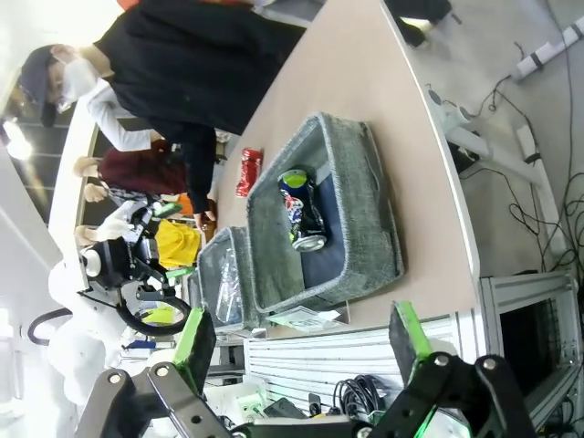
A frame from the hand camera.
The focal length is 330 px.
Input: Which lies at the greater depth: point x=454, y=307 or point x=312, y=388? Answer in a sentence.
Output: Point x=312, y=388 sits farther back.
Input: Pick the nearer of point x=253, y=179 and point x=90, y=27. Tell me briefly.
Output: Point x=253, y=179.
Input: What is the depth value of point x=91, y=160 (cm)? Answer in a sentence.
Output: The camera is 225.2 cm from point x=91, y=160.
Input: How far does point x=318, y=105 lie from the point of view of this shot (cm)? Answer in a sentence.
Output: I'd estimate 57.4 cm.
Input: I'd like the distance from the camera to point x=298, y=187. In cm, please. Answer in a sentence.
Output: I'd say 52.8 cm.
